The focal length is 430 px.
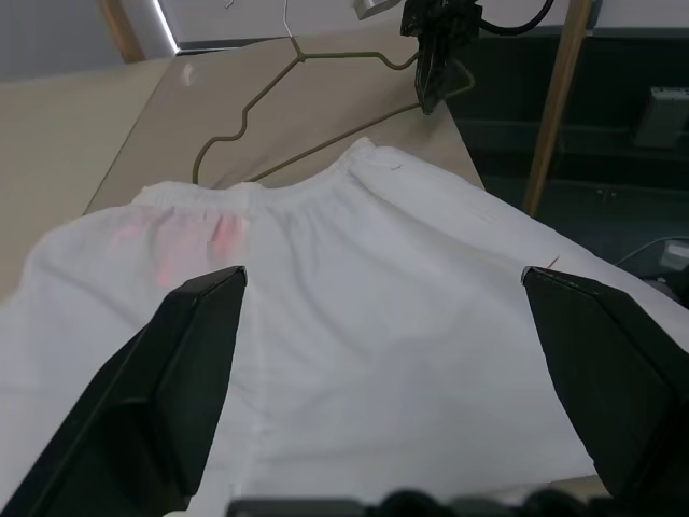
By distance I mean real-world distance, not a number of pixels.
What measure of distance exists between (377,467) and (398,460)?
1.3cm

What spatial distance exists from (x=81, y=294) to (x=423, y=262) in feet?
0.929

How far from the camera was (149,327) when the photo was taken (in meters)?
0.070

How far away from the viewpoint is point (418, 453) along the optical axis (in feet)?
0.776

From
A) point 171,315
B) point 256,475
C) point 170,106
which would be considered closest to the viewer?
point 171,315

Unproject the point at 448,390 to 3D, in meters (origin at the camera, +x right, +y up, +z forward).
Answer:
(0.064, -0.082, 0.258)

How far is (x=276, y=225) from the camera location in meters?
0.372

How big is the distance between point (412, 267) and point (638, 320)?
248mm

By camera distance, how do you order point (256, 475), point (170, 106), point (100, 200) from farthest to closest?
point (170, 106) > point (100, 200) > point (256, 475)

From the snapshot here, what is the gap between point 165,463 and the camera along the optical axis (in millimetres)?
65

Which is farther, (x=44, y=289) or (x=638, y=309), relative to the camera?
(x=44, y=289)

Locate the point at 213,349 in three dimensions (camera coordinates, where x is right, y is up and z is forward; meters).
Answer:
(-0.025, -0.018, 0.080)

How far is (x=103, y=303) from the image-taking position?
34.4 centimetres

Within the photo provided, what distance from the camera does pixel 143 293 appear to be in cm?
34.5

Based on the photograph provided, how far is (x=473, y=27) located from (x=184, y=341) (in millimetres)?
424

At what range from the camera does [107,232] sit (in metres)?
0.390

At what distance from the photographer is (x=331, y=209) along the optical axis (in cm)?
37.8

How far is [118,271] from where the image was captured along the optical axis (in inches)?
14.35

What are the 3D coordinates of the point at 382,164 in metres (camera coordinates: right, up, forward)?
(0.036, 0.084, 0.386)

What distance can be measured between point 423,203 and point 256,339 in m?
0.170

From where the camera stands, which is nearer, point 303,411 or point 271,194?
point 303,411

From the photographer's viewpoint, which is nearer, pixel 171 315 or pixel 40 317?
pixel 171 315

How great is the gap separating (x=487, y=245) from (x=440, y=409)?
12.5 cm
